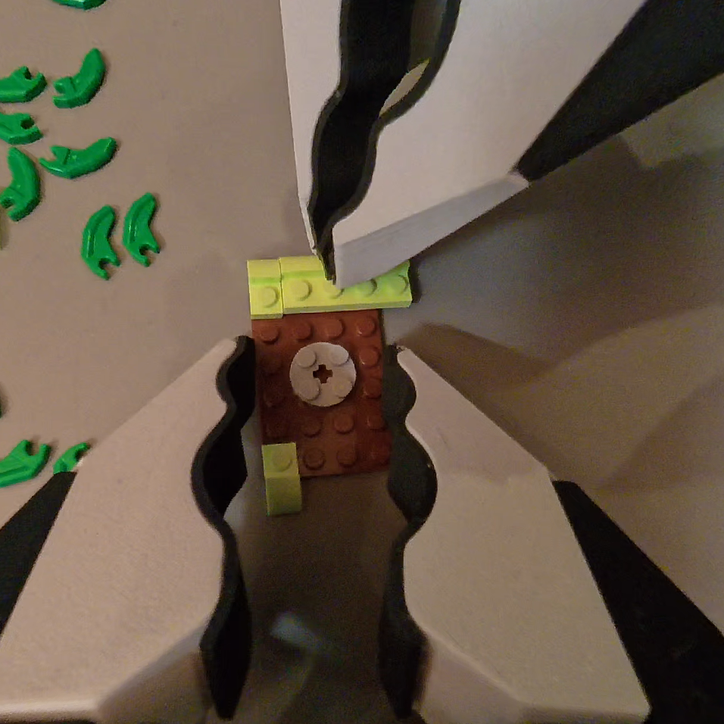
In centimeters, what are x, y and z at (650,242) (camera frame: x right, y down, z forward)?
(8.0, -3.2, 18.1)

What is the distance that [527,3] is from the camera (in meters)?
0.08

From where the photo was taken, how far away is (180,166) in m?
0.17

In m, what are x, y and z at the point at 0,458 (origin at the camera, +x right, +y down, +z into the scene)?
(-0.084, 0.023, 0.134)

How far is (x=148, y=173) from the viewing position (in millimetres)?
163

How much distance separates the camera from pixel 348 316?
0.16 meters

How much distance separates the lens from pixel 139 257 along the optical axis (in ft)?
0.50

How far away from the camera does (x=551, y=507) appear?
0.09 metres

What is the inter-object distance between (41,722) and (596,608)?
64mm

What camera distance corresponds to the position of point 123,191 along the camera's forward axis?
6.30 inches

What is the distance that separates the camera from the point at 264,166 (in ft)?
0.55

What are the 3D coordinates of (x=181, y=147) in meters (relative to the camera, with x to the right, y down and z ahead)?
(-0.049, -0.056, 0.167)

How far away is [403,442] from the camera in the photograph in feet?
0.35
